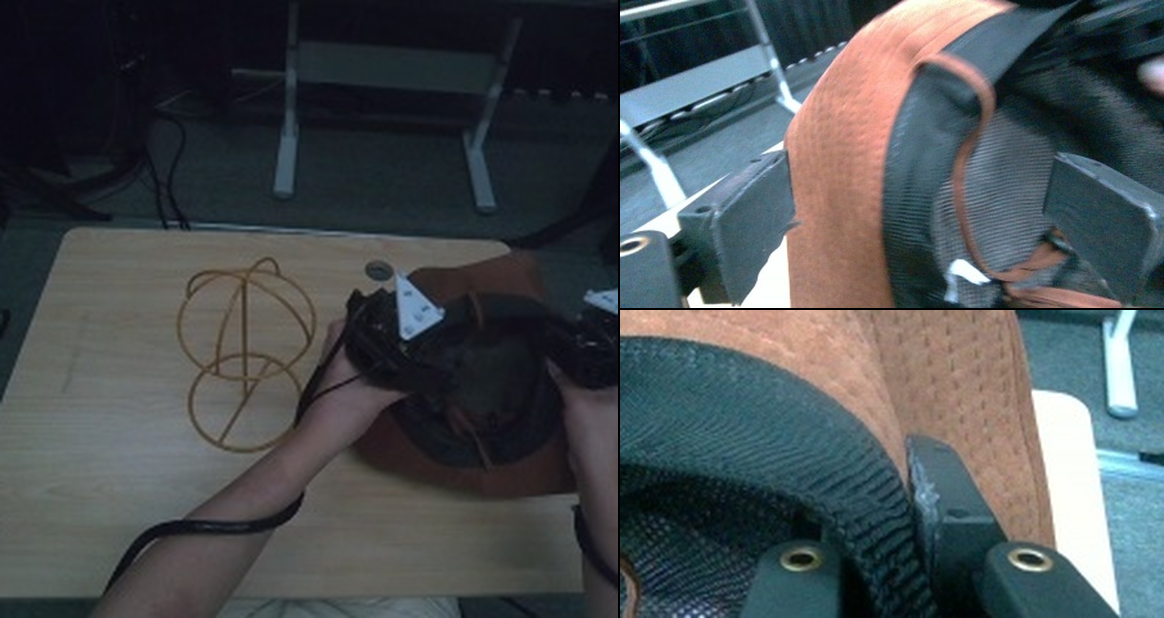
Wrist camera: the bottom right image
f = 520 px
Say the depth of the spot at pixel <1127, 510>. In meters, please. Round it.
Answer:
1.20 meters.
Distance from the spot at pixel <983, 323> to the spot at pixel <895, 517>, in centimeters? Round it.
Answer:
11 centimeters.
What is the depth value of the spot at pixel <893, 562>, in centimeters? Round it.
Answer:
8 centimeters.
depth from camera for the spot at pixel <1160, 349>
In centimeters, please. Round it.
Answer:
168 centimeters.
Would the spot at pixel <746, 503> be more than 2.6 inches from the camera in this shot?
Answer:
Yes.
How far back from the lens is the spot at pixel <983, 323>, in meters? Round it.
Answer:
0.17 meters.
